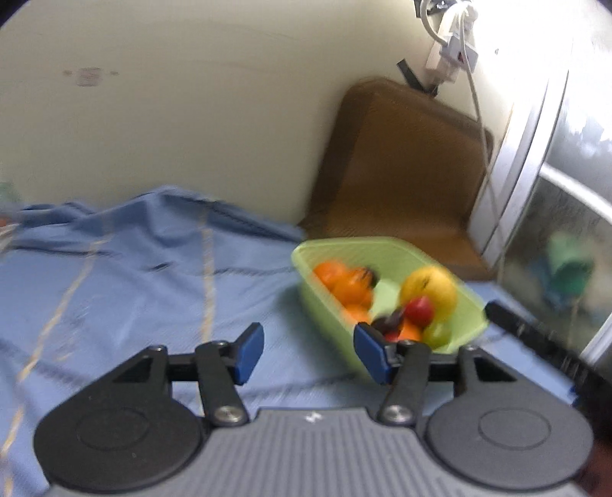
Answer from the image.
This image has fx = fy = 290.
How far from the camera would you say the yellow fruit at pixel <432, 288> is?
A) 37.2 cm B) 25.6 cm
B
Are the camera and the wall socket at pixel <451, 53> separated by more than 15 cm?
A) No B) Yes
B
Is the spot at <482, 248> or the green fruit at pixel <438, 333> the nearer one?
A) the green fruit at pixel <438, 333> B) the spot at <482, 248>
A
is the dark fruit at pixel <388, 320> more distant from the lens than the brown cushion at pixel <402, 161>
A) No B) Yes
A
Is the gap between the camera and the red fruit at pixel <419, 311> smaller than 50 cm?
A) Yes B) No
A
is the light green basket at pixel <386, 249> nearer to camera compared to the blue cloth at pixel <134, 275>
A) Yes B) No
B
